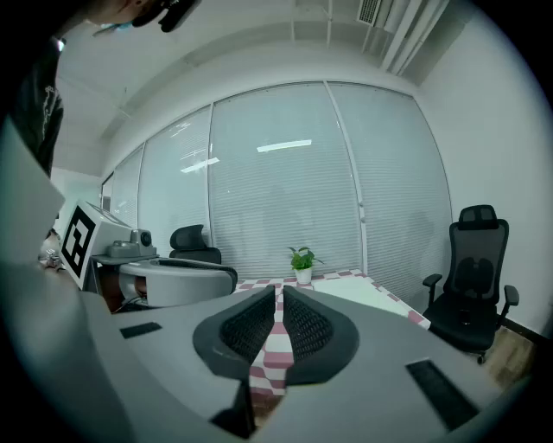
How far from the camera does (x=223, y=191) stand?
0.95 m

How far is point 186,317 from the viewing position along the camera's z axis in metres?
0.05

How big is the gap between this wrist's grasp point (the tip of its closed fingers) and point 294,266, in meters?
0.68

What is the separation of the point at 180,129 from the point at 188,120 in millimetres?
132

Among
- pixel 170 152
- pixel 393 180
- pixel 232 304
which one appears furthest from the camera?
pixel 170 152

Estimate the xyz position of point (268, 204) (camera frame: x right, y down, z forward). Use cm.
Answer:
(-6.5, -11.4, 90.6)

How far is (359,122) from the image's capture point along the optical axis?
0.83 metres

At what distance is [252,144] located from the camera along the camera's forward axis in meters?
0.93

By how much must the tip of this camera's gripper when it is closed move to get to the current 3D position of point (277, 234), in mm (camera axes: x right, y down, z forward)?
(8, 44, 789)

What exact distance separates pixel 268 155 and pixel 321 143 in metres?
0.41

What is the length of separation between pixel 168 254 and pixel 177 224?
1.052ft

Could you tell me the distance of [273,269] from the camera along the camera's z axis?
89.3cm

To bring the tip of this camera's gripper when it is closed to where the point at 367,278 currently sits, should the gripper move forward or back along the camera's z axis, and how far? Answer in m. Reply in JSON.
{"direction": "forward", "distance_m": 0.512}

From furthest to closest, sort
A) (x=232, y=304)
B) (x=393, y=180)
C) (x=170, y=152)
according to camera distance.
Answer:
(x=170, y=152) → (x=393, y=180) → (x=232, y=304)

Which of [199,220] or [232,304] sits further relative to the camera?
[199,220]

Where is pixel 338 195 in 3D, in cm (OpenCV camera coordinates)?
(42.4, -17.4, 85.5)

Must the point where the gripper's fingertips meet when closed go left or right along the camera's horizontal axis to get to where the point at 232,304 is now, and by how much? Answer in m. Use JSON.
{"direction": "left", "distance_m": 0.024}

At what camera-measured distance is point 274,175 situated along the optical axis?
0.90 meters

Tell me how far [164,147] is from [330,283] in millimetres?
1921

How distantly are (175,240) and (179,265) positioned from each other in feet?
3.20

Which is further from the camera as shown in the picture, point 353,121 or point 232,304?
point 353,121

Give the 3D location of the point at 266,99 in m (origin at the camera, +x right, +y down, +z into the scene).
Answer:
(-0.100, -1.091, 0.927)

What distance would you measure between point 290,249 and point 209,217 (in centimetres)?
65.9

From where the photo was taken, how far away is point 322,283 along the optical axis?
547mm

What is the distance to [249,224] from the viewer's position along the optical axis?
920 mm

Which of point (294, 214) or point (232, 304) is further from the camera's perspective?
point (294, 214)

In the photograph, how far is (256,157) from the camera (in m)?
0.92
